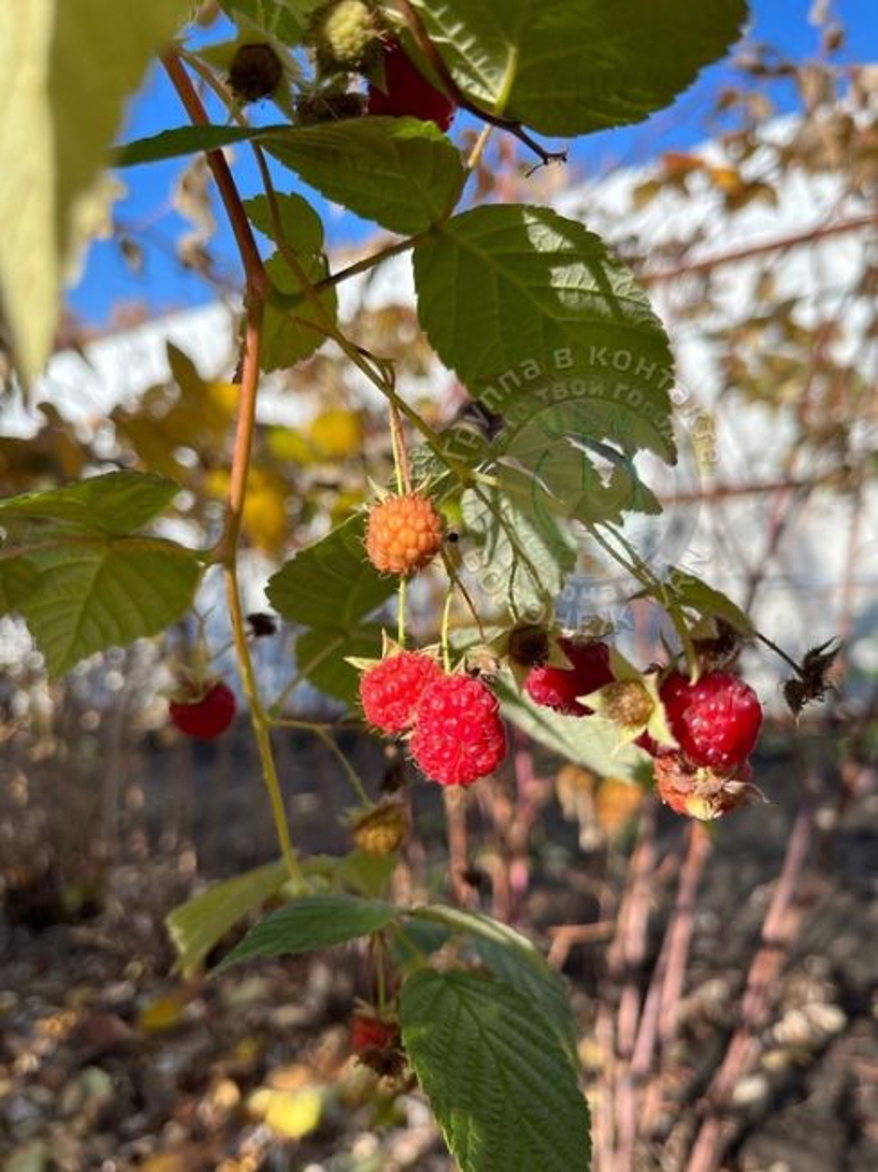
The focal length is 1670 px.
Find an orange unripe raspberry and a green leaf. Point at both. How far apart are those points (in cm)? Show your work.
Orange unripe raspberry: at (402, 534), depth ~ 30.2 cm
Green leaf: at (547, 325), depth ~ 31.0 cm
Offset across the image ~ 4.7 cm
Depth offset = 31.0 - 30.2 = 0.8 cm
Total distance = sqrt(offset across the image**2 + depth offset**2) = sqrt(4.7**2 + 0.8**2) = 4.8 cm
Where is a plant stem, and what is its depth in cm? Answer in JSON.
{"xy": [244, 457], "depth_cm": 31.3}
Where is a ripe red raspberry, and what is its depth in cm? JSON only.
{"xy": [458, 731], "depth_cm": 31.2}
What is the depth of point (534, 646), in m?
0.326
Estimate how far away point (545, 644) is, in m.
0.326
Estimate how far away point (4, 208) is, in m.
0.189
